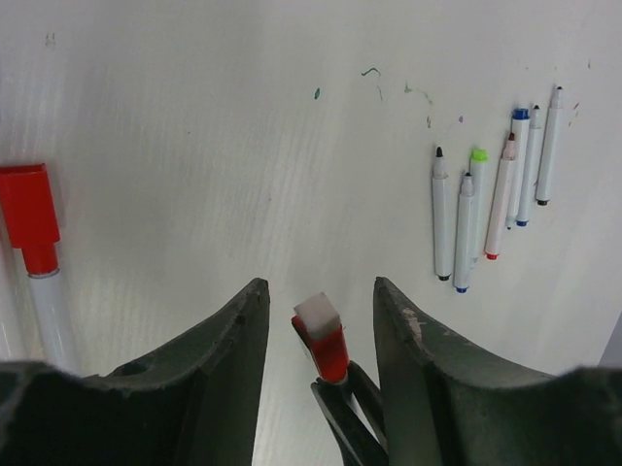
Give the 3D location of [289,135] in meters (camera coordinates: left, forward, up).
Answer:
(0.009, 0.180, 0.042)

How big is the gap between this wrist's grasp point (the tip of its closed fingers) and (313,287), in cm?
6.7

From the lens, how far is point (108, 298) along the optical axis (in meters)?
0.160

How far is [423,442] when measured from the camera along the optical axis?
0.066 metres

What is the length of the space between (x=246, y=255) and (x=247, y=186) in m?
0.031

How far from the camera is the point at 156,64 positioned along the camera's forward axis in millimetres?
144

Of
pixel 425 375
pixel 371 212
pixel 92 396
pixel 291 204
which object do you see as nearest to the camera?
pixel 92 396

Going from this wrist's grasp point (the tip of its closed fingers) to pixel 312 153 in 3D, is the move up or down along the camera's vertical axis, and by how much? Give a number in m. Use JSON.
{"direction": "up", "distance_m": 0.055}

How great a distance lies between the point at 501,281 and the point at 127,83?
0.291 metres

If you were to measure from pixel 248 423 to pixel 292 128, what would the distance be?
4.74 inches

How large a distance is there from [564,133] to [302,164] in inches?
8.90

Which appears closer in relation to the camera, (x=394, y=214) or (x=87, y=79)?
(x=87, y=79)

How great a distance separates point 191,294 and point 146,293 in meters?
0.019

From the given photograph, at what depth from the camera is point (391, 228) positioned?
0.233 metres

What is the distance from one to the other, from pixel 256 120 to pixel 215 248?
0.181ft

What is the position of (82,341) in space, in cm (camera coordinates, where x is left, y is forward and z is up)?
(8.6, 16.0, -4.1)

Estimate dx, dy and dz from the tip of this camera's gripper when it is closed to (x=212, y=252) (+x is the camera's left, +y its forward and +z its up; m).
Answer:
(0.045, 0.029, 0.011)

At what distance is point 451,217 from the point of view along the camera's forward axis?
0.259 m

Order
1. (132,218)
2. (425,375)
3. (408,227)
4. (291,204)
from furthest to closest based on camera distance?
(408,227) → (291,204) → (132,218) → (425,375)

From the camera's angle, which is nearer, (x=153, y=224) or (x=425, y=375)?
(x=425, y=375)

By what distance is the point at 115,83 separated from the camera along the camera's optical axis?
13.9 centimetres

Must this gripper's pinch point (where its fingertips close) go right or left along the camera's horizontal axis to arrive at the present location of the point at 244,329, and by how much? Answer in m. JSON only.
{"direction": "left", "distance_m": 0.019}

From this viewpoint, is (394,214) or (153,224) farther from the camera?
(394,214)

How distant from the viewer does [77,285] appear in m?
0.153

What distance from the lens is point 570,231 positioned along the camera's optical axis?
0.362m

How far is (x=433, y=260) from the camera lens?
10.39 inches

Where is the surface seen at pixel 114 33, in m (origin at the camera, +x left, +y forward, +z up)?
(0.062, 0.134, 0.063)
